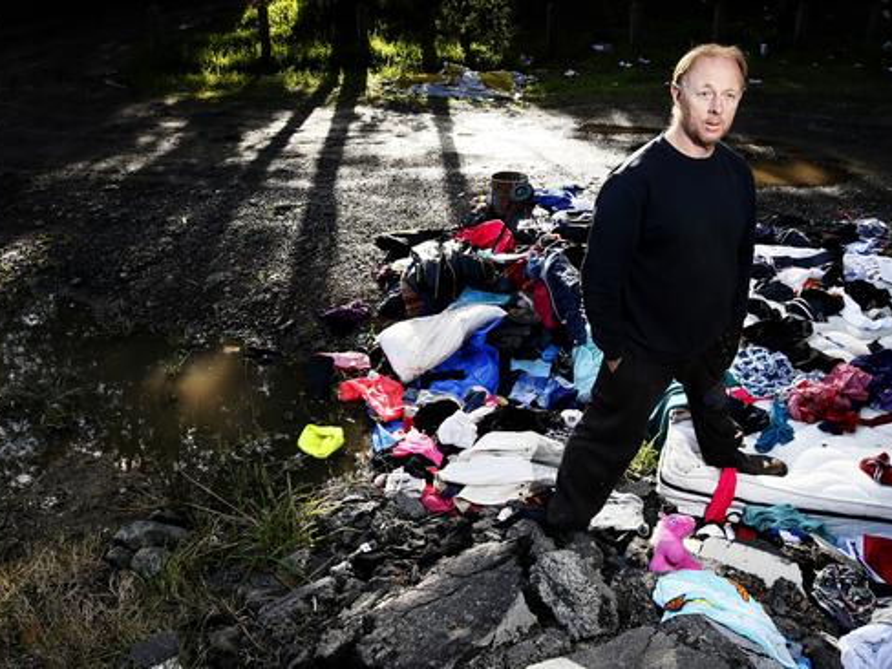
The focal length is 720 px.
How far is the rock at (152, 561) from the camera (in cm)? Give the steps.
Edges: (130, 560), (167, 560)
True span: about 14.8 cm
Apparent span = 167 - 130 = 37 px
Depth = focal length * true span / apparent span = 720 * 14.8 / 37 = 288.0 cm
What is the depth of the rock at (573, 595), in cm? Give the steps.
Edges: (544, 552), (605, 635)
True span: about 34.9 cm
Apparent span = sqrt((605 - 544)^2 + (635 - 552)^2) = 103 px
Depth = focal length * true span / apparent span = 720 * 34.9 / 103 = 244.0 cm
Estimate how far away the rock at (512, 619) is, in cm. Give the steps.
Edges: (522, 592), (480, 646)
True span: about 22.4 cm
Apparent span = sqrt((522 - 480)^2 + (646 - 592)^2) = 68 px
Depth = focal length * true span / apparent span = 720 * 22.4 / 68 = 237.2 cm
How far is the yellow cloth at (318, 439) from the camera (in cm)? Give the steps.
Edges: (296, 442), (345, 441)
True span: about 25.5 cm
Apparent span = sqrt((345 - 296)^2 + (442 - 441)^2) = 49 px
Depth = focal length * true span / apparent span = 720 * 25.5 / 49 = 374.7 cm
